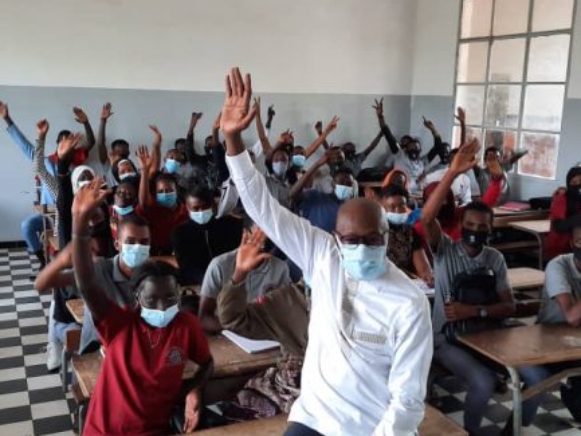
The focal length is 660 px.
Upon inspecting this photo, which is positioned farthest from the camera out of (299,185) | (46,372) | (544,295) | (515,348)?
(299,185)

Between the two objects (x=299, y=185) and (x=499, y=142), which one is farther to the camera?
(x=499, y=142)

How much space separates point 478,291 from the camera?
349 centimetres

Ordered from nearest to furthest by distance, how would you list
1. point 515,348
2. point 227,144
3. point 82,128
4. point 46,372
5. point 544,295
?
point 227,144 < point 515,348 < point 544,295 < point 46,372 < point 82,128

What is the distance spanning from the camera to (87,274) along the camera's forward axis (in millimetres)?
2305

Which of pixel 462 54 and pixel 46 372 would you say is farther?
pixel 462 54

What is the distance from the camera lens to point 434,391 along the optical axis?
417 centimetres

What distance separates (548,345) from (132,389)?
6.09 feet

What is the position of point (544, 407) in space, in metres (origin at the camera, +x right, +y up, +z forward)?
(1.52, -1.13, 3.96)

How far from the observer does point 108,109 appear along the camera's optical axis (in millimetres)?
7345

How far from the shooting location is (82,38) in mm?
7843

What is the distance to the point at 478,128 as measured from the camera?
8.65m

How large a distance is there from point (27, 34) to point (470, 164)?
6227 mm

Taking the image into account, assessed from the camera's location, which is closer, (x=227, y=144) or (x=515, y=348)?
(x=227, y=144)

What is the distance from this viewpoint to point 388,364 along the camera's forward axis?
2.00 metres

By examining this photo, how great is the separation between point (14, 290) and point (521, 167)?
5776 millimetres

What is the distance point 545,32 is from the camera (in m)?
7.49

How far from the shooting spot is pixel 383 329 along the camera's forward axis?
2.00m

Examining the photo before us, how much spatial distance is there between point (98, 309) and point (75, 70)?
6.17m

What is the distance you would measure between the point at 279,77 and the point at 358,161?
5.13ft

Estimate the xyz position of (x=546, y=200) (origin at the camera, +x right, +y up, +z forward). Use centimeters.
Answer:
(270, 18, 698)

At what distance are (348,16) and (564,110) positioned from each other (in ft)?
11.2

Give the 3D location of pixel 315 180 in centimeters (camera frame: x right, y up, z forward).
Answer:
(25, 37, 653)
